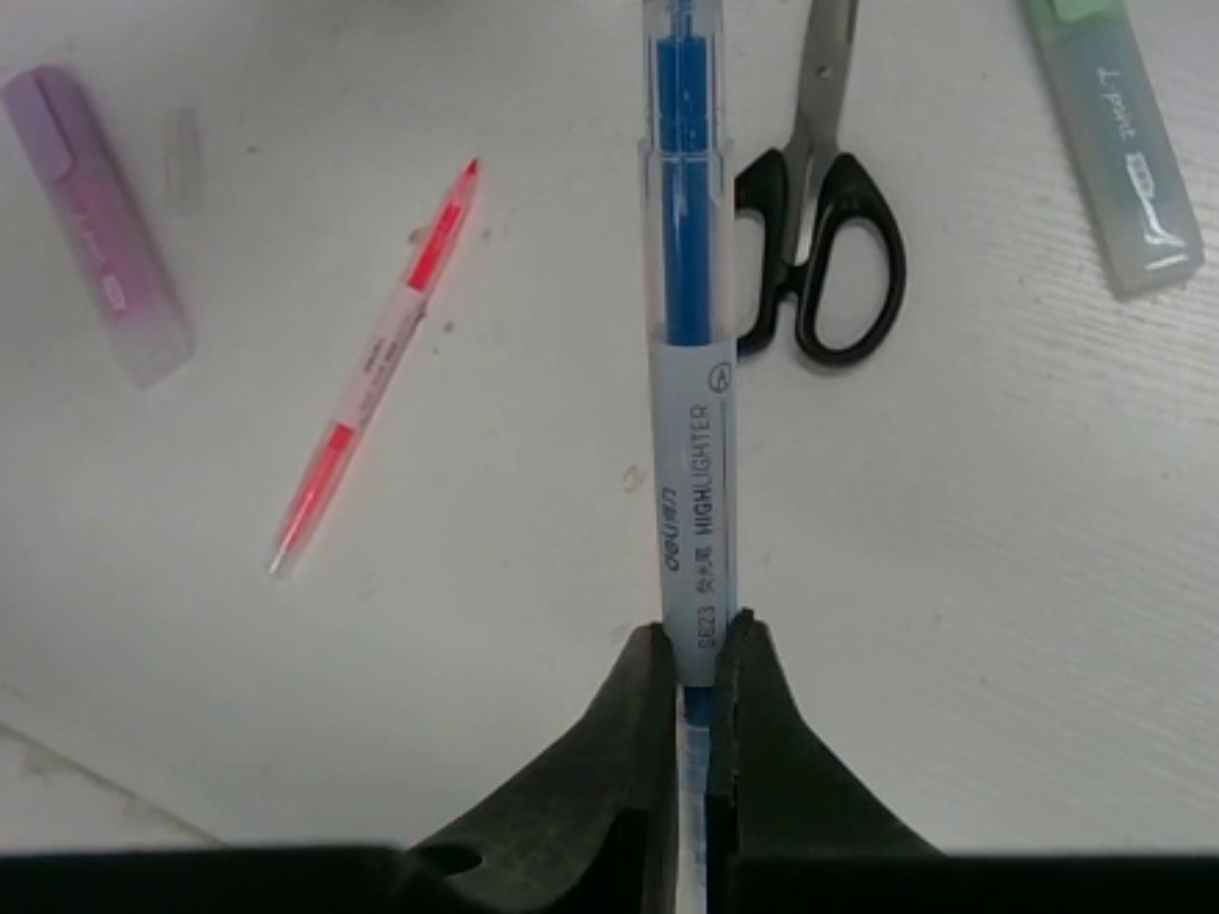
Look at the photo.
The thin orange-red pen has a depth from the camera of 34.3 centimeters.
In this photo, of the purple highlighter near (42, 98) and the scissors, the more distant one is the purple highlighter.
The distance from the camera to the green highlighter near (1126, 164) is 29.1 centimeters.
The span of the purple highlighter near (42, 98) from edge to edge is 2.4 centimeters.
